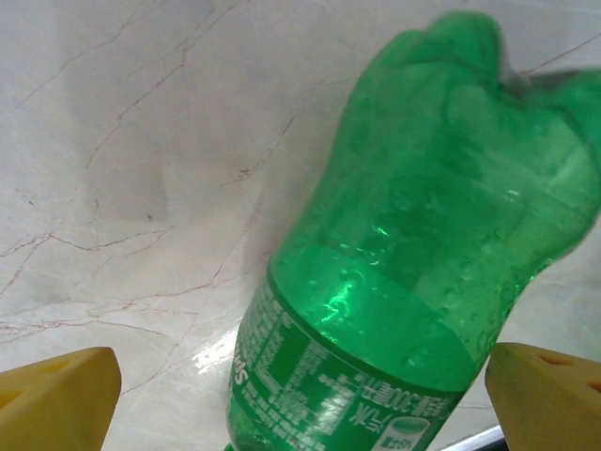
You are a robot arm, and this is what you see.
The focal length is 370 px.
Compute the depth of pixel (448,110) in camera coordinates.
about 9.3 centimetres
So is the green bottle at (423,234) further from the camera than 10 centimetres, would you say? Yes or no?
no
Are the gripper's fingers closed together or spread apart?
The gripper's fingers are spread apart.
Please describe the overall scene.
A translucent green plastic bottle with a printed label lies on a light surface marked with reddish-brown veins. Two yellow gripper fingers extend into the lower part of the view from either side. Light reflects off both the bottle and the surface.
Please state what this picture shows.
The picture shows a green plastic bottle on a pale, marble-patterned surface, with yellow gripper fingers visible at the left and right edges.
